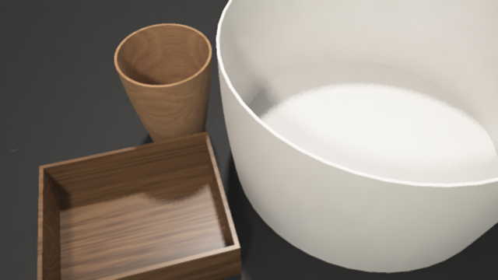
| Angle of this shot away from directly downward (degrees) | 39° |
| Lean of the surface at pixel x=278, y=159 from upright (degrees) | 1° |
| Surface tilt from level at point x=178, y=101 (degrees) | 84° |
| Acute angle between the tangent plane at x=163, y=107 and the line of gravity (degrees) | 6° |
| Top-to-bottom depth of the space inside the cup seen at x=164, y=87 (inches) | 2 in |
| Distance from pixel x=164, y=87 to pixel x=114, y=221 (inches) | 3 in |
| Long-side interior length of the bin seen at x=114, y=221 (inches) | 3 in |
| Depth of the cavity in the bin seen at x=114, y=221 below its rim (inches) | 1 in |
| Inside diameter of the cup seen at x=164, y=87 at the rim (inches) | 2 in |
